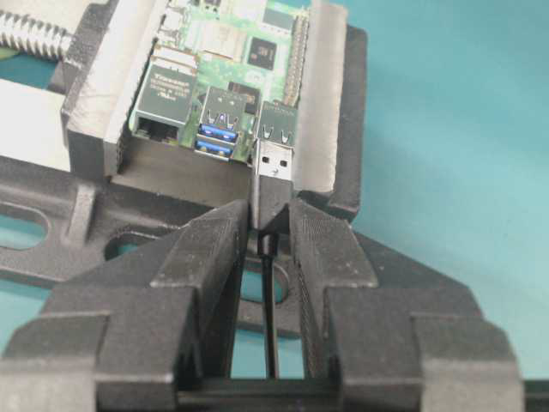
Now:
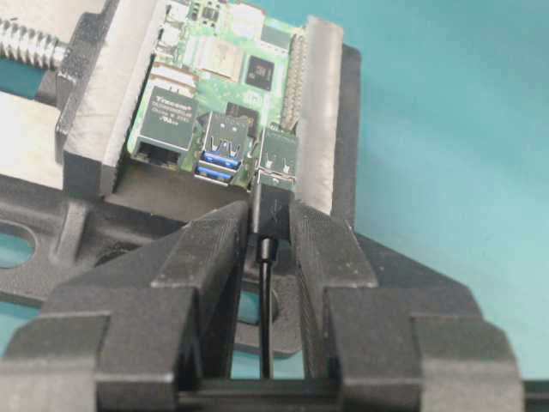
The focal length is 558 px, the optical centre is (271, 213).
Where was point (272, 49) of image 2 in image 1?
[275, 30]
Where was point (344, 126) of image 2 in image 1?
[349, 103]
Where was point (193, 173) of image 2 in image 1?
[193, 149]
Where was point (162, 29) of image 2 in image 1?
[165, 15]
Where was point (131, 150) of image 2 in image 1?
[132, 127]
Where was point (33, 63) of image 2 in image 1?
[43, 53]
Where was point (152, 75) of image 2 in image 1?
[153, 57]
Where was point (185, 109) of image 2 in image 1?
[183, 85]
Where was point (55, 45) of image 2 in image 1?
[62, 35]
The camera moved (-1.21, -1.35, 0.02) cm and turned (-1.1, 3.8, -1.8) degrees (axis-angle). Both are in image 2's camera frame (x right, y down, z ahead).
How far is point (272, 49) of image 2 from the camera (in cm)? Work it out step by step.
Same point in image 1: (275, 30)
Lens distortion: small
With the camera's turn undone = (275, 30) rotated by (1.1, -3.8, 1.8) degrees = (244, 17)
Parallax in y = 17 - 49 = -32 px
Pixels from centre = 17 - 213 = -196 px
Depth = (focal length * move down - pixels from centre * move ahead) / parallax = (558 * (-1.35) - (-196) * 0.02) / (-32) = (-753.3 - (-3.92)) / (-32) = -749.38 / (-32) = 23.4 cm
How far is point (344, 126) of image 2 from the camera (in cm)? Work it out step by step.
Same point in image 1: (349, 103)
Lens distortion: small
With the camera's turn undone = (349, 103) rotated by (1.1, -3.8, 1.8) degrees = (315, 95)
Parallax in y = 95 - 126 = -31 px
Pixels from centre = 95 - 213 = -118 px
Depth = (focal length * move down - pixels from centre * move ahead) / parallax = (558 * (-1.35) - (-118) * 0.02) / (-31) = (-753.3 - (-2.36)) / (-31) = -750.94 / (-31) = 24.2 cm
